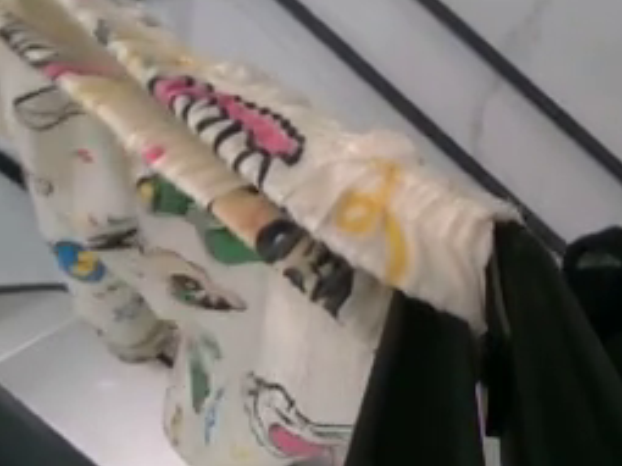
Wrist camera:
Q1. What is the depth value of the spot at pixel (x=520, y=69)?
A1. approx. 1.036 m

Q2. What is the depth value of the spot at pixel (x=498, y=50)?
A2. approx. 1.044 m

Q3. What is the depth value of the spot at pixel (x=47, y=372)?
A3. approx. 0.627 m

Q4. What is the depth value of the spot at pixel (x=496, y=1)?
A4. approx. 1.067 m

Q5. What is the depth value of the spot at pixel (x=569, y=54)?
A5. approx. 1.051 m

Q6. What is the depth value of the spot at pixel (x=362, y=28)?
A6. approx. 1.037 m

